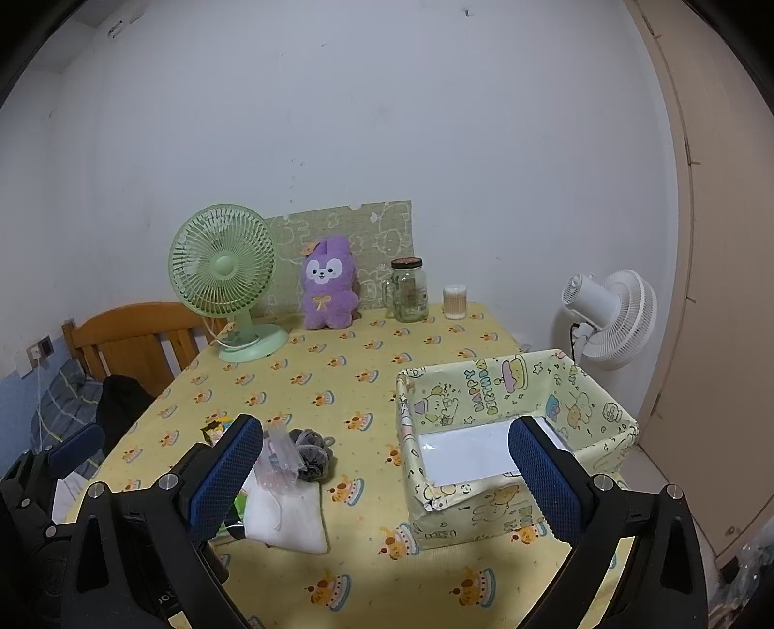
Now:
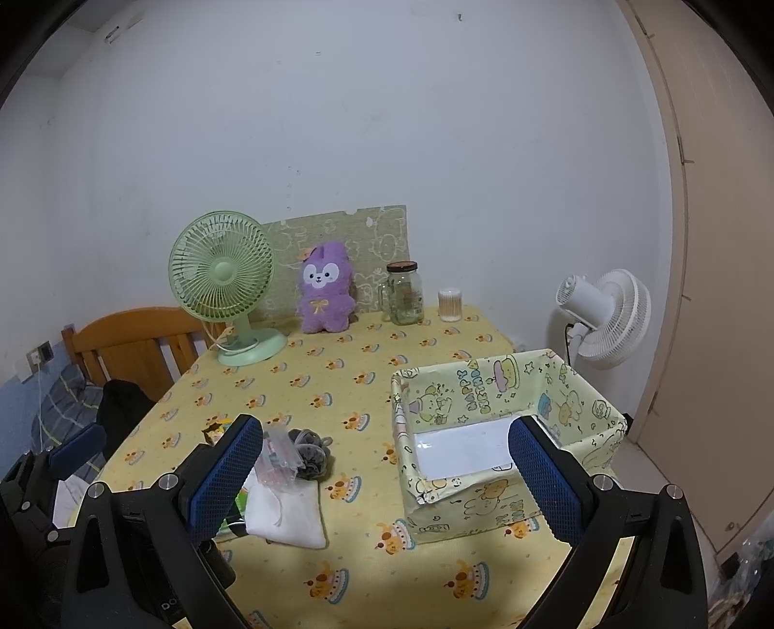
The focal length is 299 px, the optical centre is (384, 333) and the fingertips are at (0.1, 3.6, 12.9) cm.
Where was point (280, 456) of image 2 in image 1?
[280, 457]
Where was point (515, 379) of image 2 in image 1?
[524, 379]
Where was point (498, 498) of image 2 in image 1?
[507, 504]
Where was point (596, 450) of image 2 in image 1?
[607, 454]
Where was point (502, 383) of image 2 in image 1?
[511, 384]
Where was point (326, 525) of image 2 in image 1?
[328, 529]
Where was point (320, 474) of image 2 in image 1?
[322, 476]
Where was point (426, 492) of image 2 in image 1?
[434, 498]
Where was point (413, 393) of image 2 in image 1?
[419, 393]
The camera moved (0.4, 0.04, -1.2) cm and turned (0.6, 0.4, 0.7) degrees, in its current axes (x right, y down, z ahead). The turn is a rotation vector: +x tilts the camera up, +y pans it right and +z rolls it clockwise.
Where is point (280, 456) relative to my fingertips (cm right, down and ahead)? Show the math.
In image 1: (280, 457)
Lens distortion: too large to triangulate
Depth by eye ≈ 26.0 cm
Right of the camera ≈ -10.1 cm
Down from the camera ≈ 12.0 cm
Offset = (right, down, depth) - fingertips = (-10.1, 12.0, 26.0) - (0.1, 3.6, 12.9) = (-10.2, 8.4, 13.1) cm
Would closing now pinch that exact spot? no
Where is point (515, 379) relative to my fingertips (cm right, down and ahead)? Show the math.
In image 1: (524, 379)
Lens distortion: small
With the camera's turn undone = (524, 379) rotated by (-0.6, -0.4, -0.7) degrees = (522, 380)
Shift in x = 522 - 515 = 7 px, too small to triangulate
Depth by eye ≈ 32.8 cm
Right of the camera ≈ 15.6 cm
Down from the camera ≈ 5.4 cm
Offset = (right, down, depth) - fingertips = (15.6, 5.4, 32.8) - (0.1, 3.6, 12.9) = (15.5, 1.8, 19.9) cm
Would closing now pinch that exact spot? no
